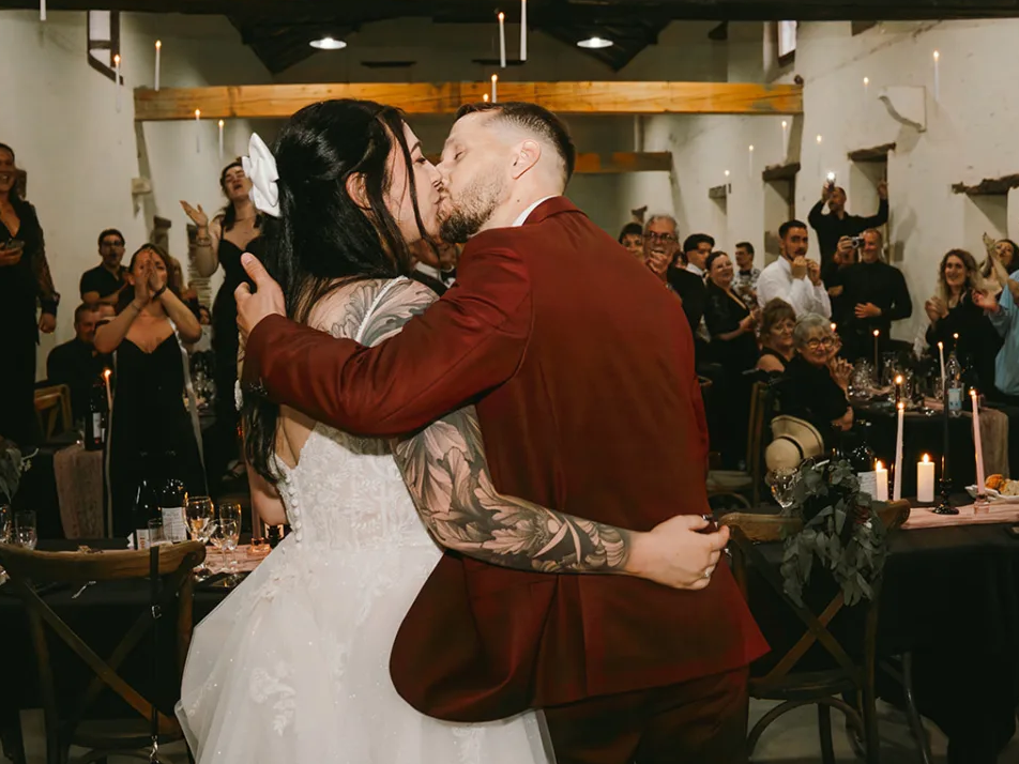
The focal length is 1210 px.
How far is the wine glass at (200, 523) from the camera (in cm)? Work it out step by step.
Edges: (202, 495), (206, 544)
Physical size ≈ 13.0 cm
Apparent size = √((206 - 202)² + (544 - 495)²) = 49 px
Distance from the camera = focal length × physical size / apparent size = 1210 × 13.0 / 49 = 321.0 cm
